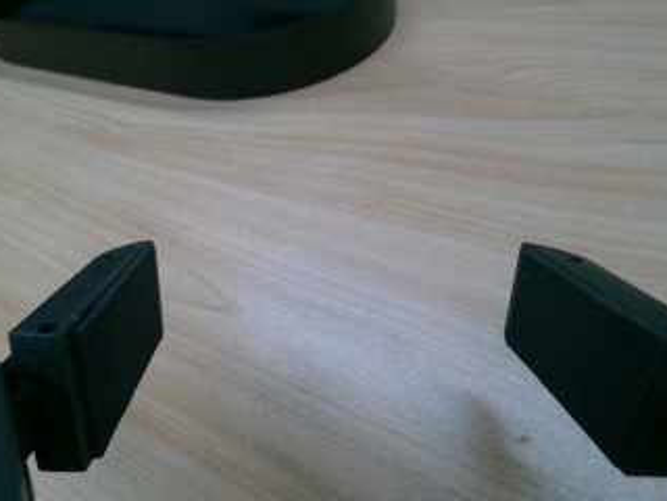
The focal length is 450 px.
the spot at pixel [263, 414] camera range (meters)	0.117
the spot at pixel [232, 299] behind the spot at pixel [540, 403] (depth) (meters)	0.027
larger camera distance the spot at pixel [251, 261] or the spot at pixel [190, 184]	spot at pixel [190, 184]
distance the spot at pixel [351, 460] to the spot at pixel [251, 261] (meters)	0.070
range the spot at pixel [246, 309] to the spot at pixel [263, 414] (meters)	0.034
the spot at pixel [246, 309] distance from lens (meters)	0.139
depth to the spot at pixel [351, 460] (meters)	0.109
